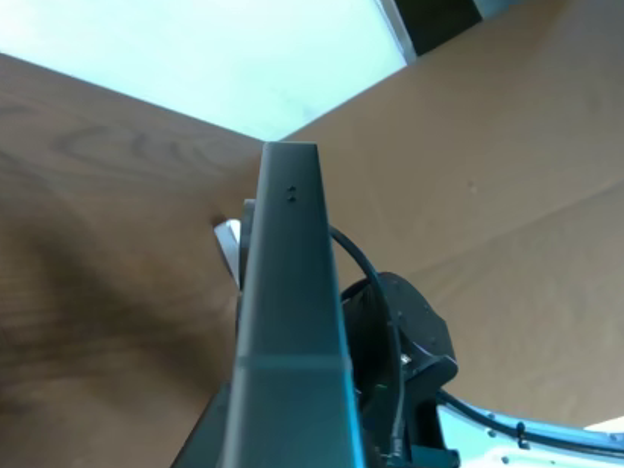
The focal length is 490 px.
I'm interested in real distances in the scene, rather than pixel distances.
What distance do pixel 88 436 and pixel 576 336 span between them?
0.85m

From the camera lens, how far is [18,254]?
41.8 centimetres

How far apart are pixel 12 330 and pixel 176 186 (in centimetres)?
36.1

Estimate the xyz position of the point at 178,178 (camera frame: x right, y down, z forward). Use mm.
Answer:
(-198, -82, 723)

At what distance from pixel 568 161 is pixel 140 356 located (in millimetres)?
826

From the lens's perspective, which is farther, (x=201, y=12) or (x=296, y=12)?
(x=296, y=12)

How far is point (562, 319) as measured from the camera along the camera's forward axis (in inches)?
36.71

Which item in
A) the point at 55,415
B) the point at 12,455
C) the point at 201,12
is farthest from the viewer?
the point at 201,12

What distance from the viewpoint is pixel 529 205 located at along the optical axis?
95.2 centimetres

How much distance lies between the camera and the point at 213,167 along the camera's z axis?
2.778 ft

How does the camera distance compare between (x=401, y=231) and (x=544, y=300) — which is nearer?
(x=544, y=300)

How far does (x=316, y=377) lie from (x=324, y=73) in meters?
0.92

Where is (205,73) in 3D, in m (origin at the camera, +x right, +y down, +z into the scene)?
(-0.161, -0.242, 0.738)

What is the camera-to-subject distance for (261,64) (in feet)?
2.59

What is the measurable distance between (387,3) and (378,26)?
0.06 meters

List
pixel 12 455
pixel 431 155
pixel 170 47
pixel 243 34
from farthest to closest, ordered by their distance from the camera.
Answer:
pixel 431 155 → pixel 243 34 → pixel 170 47 → pixel 12 455

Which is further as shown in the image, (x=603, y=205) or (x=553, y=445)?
(x=603, y=205)

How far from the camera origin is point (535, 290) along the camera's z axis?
94.8 cm

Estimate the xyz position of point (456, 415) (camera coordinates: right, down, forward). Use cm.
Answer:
(9.8, 12.4, 34.1)

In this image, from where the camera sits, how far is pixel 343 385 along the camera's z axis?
0.229 feet

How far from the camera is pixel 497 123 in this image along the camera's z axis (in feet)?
3.20

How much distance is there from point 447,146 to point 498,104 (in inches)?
4.92

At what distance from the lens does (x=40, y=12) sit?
48.0cm
